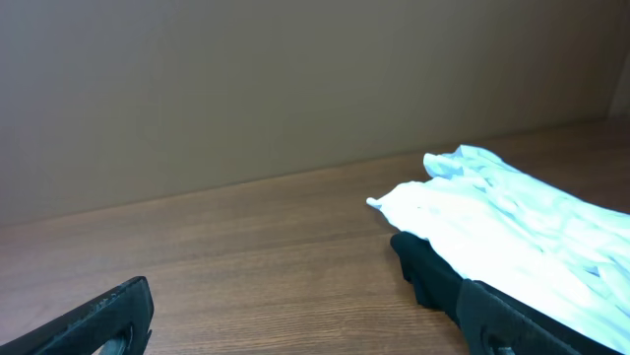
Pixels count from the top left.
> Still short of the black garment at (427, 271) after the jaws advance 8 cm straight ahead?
yes
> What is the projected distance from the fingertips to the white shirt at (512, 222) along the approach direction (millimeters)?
231 mm
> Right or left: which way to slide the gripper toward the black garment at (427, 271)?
right
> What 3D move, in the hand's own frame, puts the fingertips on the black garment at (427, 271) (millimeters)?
110 mm to the right, 140 mm down, 171 mm forward
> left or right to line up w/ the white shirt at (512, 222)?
right
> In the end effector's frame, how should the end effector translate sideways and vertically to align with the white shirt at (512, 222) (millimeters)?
222 mm to the right, 123 mm down
